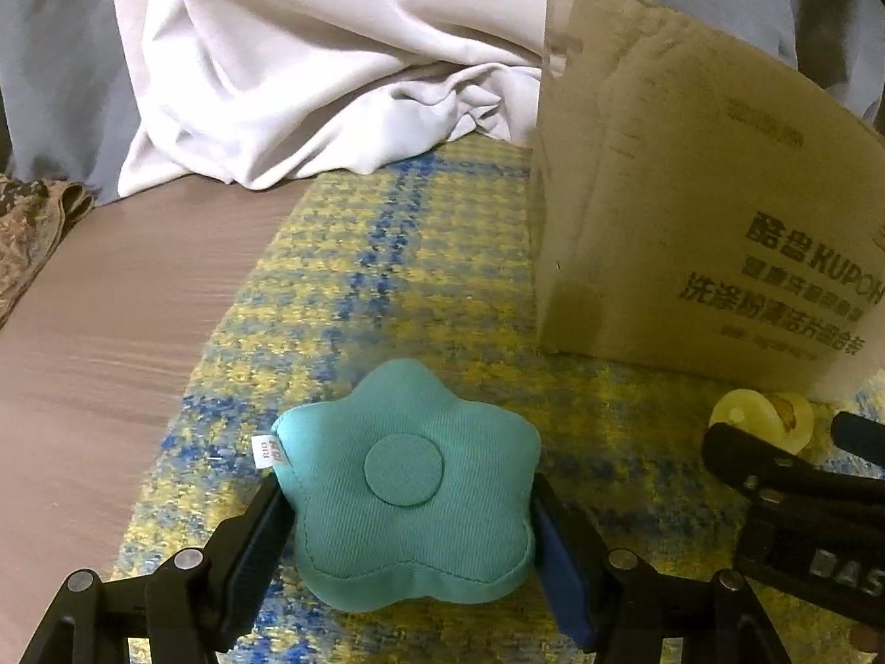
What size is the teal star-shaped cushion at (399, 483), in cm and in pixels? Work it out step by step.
Actual size ≈ 6.6 cm
Endpoints: (283, 492), (534, 473)
Size in the image = √((534 − 283)² + (492 − 473)²) = 252 px
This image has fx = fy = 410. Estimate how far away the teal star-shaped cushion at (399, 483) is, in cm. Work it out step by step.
Distance from the camera = focal length × actual size ÷ size in the image = 410 × 6.6 ÷ 252 = 10.7 cm
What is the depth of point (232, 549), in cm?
7.6
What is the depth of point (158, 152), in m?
0.336
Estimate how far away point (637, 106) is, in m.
0.083
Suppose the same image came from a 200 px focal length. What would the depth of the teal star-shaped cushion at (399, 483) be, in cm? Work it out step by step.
Distance from the camera = focal length × actual size ÷ size in the image = 200 × 6.6 ÷ 252 = 5.2 cm
